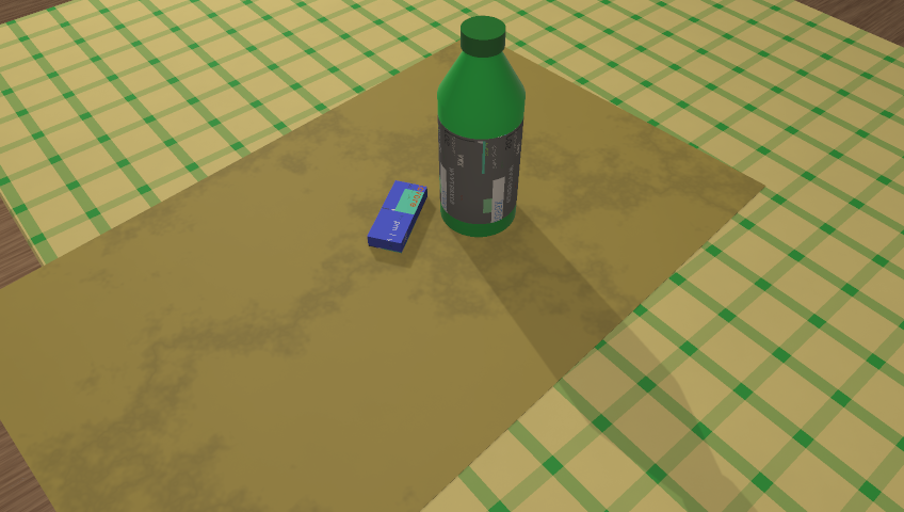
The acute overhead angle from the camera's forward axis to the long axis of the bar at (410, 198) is 17°.
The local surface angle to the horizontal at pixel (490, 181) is 90°.
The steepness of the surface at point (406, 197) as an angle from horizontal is 0°.
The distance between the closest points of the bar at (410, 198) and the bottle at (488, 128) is 1.4cm.
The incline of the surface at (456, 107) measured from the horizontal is 61°.
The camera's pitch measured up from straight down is 42°.
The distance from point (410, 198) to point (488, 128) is 11.9cm.
